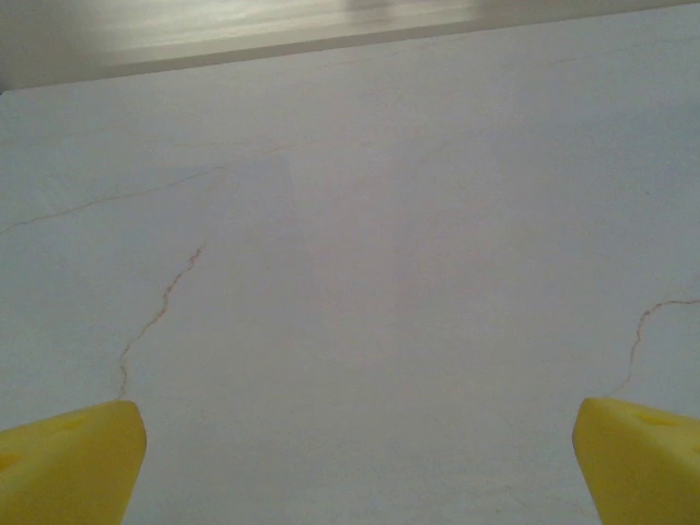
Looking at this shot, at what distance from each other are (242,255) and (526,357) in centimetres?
14.2

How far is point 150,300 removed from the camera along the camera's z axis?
20.7 centimetres

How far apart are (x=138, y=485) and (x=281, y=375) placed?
2.46 inches

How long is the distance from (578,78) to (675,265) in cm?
17.6

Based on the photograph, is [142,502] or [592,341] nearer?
[142,502]

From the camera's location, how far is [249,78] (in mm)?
352

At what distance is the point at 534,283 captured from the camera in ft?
0.64

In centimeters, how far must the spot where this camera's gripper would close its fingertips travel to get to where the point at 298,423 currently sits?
7.6

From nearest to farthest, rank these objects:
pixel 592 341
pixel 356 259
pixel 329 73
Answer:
pixel 592 341 → pixel 356 259 → pixel 329 73

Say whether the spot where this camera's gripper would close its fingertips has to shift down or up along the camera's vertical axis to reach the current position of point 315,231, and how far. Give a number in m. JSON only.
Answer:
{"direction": "up", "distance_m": 0.051}

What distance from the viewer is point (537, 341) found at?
17.5 centimetres

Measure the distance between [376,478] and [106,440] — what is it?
0.09 m

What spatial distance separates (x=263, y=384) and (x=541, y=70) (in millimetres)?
299

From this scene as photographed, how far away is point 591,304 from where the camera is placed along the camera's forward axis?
0.18 m

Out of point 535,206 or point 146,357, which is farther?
point 535,206

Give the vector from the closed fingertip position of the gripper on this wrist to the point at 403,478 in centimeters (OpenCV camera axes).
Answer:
(1.6, 3.9, 5.2)

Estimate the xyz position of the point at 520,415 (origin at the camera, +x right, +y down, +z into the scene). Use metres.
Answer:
(0.062, 0.056, 0.156)

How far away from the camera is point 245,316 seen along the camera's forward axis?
0.642 ft

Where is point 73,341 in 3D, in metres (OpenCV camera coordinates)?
(-0.127, 0.037, 0.195)

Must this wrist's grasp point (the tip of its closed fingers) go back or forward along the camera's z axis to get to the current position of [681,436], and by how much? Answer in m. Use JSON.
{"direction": "back", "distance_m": 0.022}

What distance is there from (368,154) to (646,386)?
7.33 inches

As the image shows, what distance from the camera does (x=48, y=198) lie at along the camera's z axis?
26.9cm

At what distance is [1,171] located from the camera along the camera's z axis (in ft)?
0.97

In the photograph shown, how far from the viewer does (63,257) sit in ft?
0.76

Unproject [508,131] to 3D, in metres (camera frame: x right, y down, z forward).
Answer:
(0.100, -0.082, 0.271)

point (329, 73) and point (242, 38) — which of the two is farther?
point (242, 38)

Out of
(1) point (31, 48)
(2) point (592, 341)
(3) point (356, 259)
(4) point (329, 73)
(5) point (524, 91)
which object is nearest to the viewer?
(2) point (592, 341)
